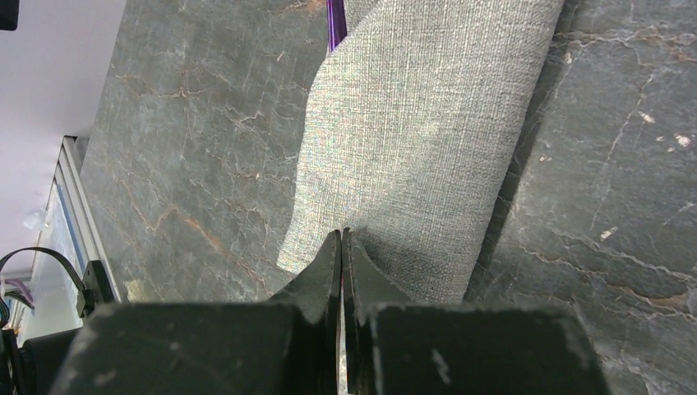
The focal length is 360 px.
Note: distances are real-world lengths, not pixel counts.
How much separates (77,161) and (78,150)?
2.1cm

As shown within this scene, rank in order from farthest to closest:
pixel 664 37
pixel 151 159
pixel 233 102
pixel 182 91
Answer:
pixel 151 159 > pixel 182 91 > pixel 233 102 > pixel 664 37

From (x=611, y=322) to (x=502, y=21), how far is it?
0.328 ft

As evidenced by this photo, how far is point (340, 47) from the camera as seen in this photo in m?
0.139

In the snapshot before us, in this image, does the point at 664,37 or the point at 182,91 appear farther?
the point at 182,91

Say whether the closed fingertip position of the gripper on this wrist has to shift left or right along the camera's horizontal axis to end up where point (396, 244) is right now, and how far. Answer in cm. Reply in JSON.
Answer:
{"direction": "right", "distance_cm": 2.1}

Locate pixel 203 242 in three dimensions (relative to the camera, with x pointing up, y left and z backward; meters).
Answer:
(-0.032, 0.105, -0.260)

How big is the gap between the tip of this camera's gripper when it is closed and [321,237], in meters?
0.012

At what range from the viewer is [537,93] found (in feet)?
0.404

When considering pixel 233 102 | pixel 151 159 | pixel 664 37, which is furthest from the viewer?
pixel 151 159

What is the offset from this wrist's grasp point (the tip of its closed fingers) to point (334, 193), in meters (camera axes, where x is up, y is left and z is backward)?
(0.019, 0.004, -0.001)

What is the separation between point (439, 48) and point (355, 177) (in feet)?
0.185

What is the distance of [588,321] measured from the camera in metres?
0.113

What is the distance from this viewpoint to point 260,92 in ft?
0.720

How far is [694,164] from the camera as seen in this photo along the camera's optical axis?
0.098 metres

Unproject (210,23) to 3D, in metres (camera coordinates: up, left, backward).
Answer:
(0.128, 0.100, -0.258)

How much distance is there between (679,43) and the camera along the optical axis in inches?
3.96

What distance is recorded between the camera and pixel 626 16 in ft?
0.354

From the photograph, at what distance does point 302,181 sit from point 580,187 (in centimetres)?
10.8

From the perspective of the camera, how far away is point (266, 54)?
8.51 inches

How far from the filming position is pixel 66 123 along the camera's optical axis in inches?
19.14

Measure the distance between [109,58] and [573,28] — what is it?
20.67 inches

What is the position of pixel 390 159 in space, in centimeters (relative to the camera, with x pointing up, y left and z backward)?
(1.5, -1.7, -13.6)

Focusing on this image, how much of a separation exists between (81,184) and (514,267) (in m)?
0.508

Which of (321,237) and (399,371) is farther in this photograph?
(321,237)

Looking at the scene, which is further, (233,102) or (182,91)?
(182,91)

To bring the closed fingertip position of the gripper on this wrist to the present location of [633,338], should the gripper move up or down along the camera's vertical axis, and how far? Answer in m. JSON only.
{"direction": "down", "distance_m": 0.025}
